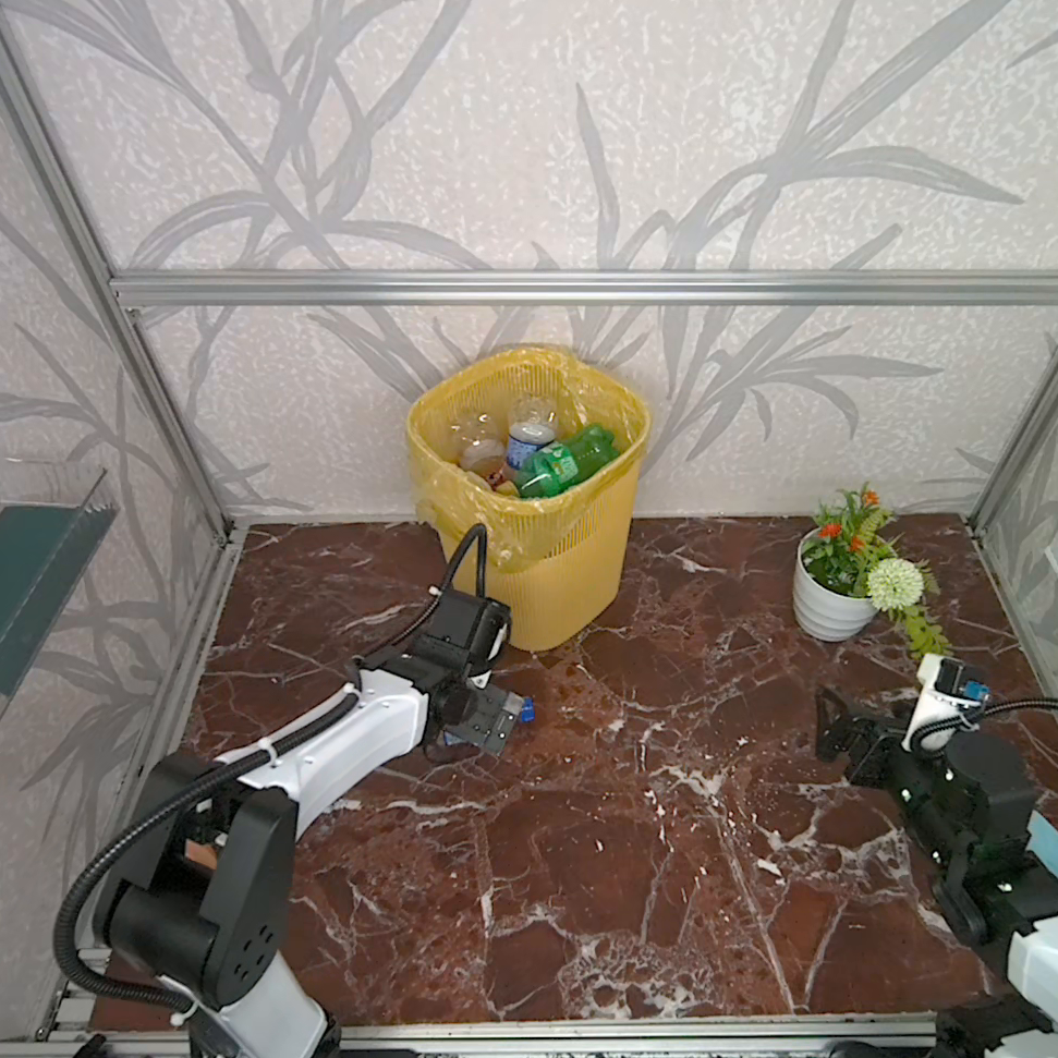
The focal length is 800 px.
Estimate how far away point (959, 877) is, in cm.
63.0
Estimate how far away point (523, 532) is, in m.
0.88
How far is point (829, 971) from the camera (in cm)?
82.3
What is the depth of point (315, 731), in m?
0.55
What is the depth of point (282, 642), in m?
1.09
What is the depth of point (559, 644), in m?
1.09
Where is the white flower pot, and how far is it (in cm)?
(831, 615), 102.9 cm
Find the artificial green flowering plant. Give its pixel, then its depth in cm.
(852, 552), 99.1 cm
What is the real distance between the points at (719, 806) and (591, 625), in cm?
30.3
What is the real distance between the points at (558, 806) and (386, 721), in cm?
39.3
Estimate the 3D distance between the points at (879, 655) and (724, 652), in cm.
20.9
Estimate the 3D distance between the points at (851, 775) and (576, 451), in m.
0.47
